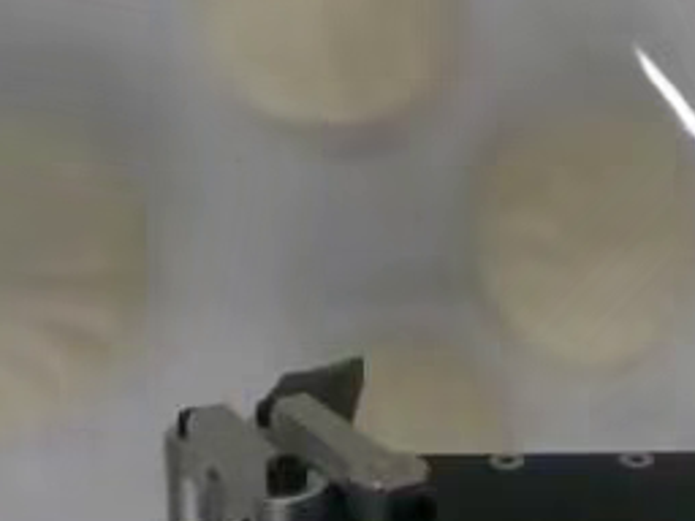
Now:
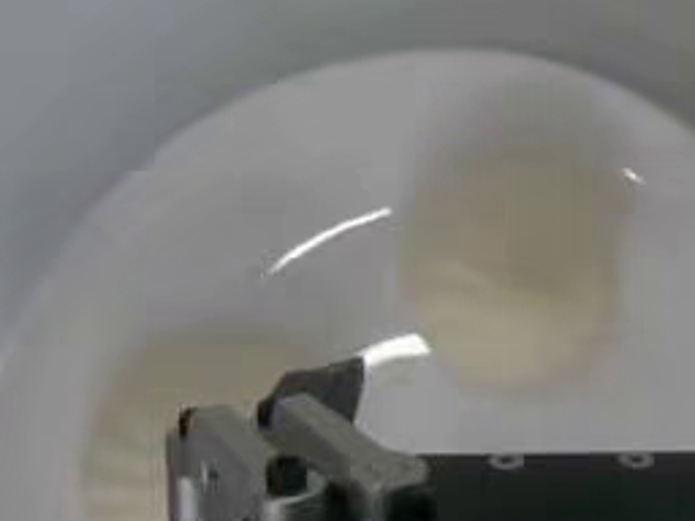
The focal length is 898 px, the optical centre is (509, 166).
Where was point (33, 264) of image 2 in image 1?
out of view
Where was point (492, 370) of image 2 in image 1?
[340, 138]
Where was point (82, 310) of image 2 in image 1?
out of view
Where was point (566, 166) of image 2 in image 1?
out of view
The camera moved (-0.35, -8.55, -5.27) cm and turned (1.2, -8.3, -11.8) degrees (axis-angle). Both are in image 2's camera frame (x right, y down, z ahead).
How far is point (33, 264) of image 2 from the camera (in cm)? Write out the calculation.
In image 1: out of view, so can't triangulate
Depth by eye ~ 30.1 cm
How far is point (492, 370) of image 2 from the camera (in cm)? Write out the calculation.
In image 1: (340, 138)
Lens distortion: small
Without the rotation = (340, 138) rotated by (-1.2, 8.3, 11.8) degrees = (478, 137)
Shift in y = 137 - 370 = -233 px
Pixels from centre = 137 - 166 = -29 px
Depth = (focal length * move down - pixels from centre * move ahead) / shift = (898 * (-8.55) - (-29) * (-5.27)) / (-233) = (-7677.9 - 152.83) / (-233) = -7830.73 / (-233) = 33.6 cm
